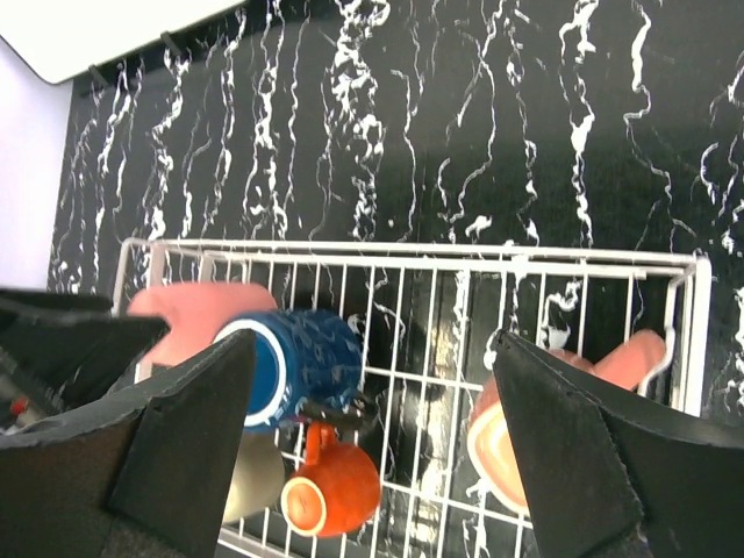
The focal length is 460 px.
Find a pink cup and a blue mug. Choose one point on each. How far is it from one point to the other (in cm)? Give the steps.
Pink cup: pixel (198, 308), depth ~ 33.5 cm
Blue mug: pixel (308, 351), depth ~ 31.0 cm
Difference in the image plane ~ 9.0 cm
Depth difference = 33.5 - 31.0 = 2.5 cm
Total distance = sqrt(difference in the image plane**2 + depth difference**2) = sqrt(9.0**2 + 2.5**2) = 9.3 cm
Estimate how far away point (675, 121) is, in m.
0.32
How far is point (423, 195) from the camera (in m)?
0.40
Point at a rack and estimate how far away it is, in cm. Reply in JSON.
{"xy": [427, 305], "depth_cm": 39.0}
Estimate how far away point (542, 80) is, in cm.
36.2
